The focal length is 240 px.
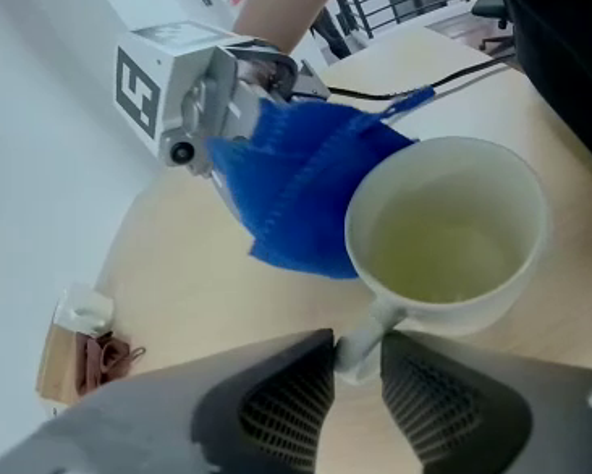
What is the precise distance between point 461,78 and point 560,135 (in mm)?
164

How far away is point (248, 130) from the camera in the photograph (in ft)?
0.418

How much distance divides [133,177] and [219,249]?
67.2 centimetres

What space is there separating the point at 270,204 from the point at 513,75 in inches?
13.16

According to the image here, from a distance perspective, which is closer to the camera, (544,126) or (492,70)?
(544,126)

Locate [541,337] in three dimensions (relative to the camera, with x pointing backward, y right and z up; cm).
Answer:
(-9.7, 14.0, -6.7)

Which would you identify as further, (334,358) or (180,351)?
(180,351)

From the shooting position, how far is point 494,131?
17.5 cm

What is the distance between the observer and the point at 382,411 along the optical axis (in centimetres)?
14.1

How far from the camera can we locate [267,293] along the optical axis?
25.0cm

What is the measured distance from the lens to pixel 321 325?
198 millimetres

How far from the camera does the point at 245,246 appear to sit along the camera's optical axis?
0.318m

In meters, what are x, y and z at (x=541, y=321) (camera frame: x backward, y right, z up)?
(-0.100, 0.143, -0.058)

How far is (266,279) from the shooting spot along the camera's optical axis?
0.857 feet

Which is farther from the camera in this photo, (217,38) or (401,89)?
(401,89)

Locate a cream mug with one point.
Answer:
[450,233]

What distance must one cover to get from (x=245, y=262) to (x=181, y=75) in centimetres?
21.8

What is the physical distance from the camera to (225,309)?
0.277 metres

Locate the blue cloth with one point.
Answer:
[304,181]
